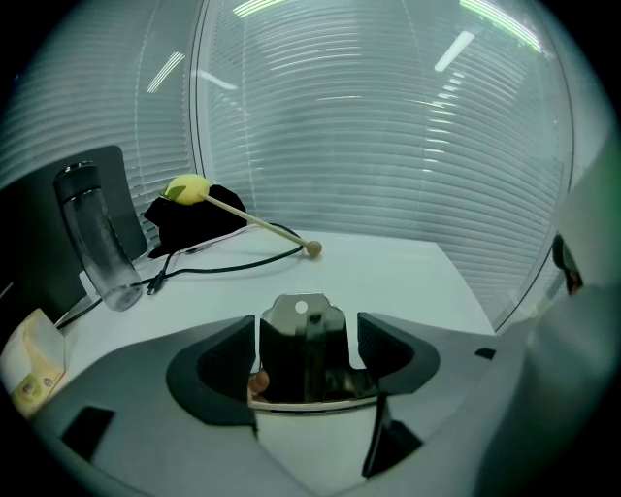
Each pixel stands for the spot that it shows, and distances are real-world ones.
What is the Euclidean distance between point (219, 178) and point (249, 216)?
Around 28.4 cm, point to point.
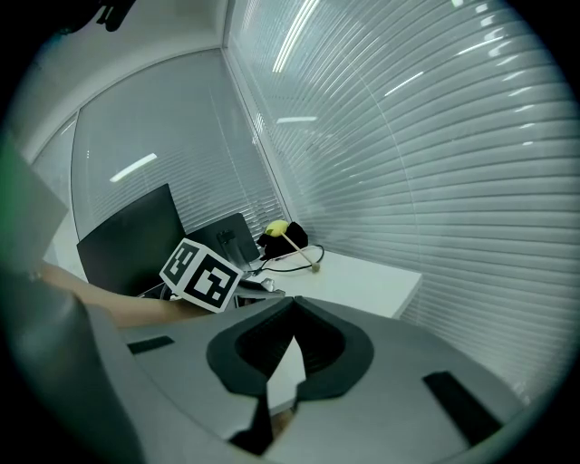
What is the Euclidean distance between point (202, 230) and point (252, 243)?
Around 23.1 cm, point to point.
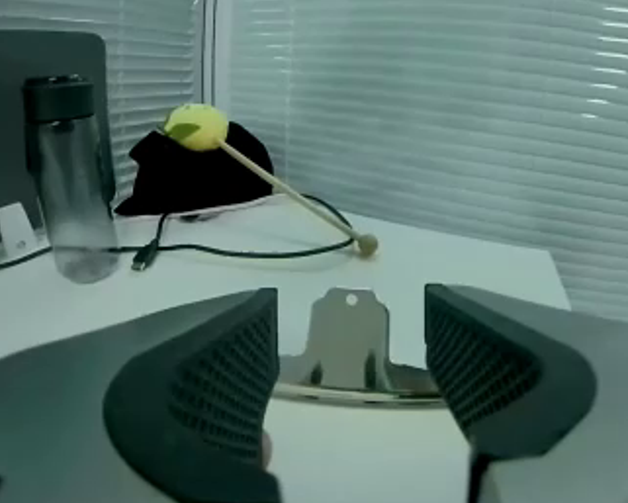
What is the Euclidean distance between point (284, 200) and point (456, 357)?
Around 40.8 cm, point to point.
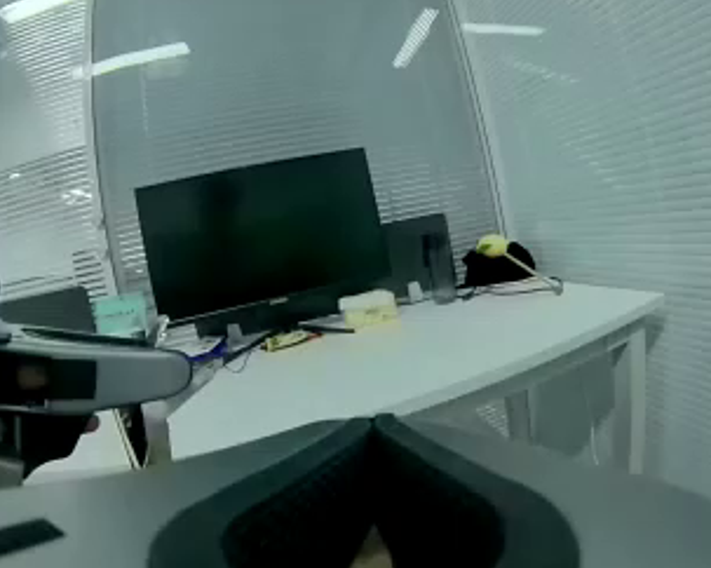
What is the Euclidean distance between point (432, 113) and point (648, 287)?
Around 83.3 cm, point to point.
